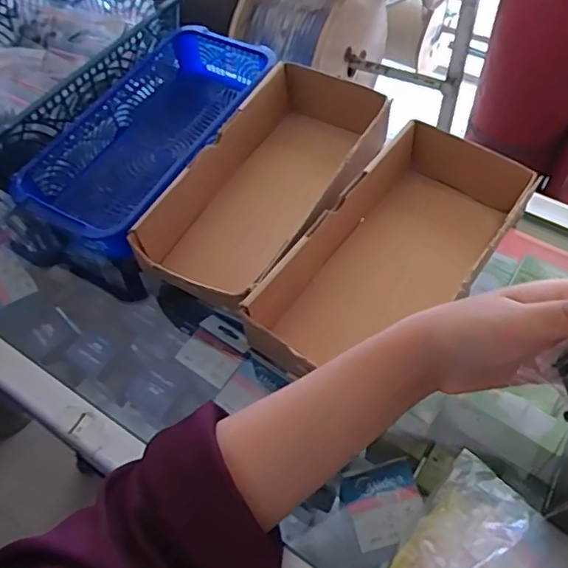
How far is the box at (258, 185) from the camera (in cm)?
49.6
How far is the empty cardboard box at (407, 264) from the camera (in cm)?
44.4
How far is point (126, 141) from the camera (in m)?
0.516
